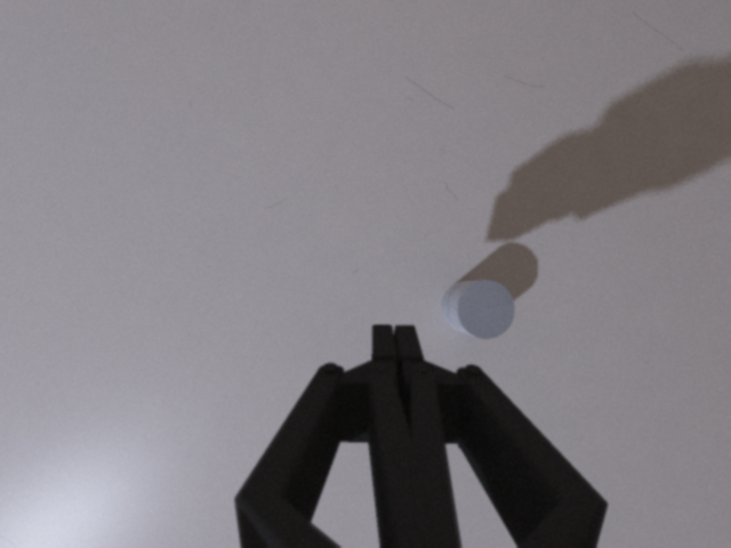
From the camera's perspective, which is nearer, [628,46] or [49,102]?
[49,102]

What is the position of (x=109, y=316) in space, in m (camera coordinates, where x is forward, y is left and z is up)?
(0.214, 0.157, -0.026)

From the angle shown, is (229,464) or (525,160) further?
(525,160)

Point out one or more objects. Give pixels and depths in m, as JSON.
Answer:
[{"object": "cylinder", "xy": [479, 308], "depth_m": 0.199}]

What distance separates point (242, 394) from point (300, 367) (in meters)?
0.039

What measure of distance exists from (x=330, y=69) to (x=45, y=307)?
0.759 feet

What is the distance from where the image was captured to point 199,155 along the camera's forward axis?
22.2 cm

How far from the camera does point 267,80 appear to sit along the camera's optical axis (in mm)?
227

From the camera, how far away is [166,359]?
0.706 feet

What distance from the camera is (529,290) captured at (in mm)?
234

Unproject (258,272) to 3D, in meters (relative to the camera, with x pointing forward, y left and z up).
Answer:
(0.221, 0.068, 0.001)

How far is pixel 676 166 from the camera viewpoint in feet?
0.807

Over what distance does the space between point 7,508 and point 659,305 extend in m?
0.430

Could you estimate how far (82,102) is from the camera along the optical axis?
0.218 metres

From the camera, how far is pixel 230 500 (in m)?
0.214

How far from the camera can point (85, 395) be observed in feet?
0.691

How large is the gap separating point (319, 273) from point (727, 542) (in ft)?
1.085
